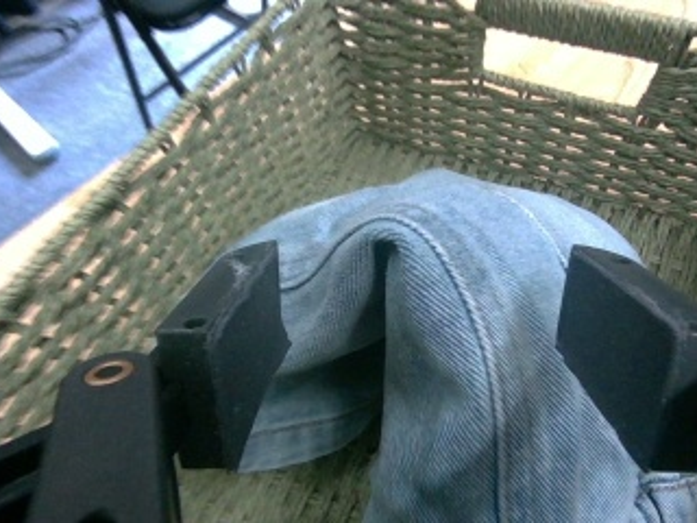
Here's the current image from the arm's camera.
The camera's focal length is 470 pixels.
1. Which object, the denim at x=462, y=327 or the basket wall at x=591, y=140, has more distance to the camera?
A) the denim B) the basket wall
B)
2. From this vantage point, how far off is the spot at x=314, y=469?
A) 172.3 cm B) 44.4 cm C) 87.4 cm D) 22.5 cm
D)
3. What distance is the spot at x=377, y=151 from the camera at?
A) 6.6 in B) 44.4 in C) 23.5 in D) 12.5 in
D)
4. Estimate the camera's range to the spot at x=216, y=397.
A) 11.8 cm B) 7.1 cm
B)
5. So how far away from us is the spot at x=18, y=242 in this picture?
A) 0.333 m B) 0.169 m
A)
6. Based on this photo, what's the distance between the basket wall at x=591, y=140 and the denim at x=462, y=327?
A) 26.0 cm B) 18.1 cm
B)
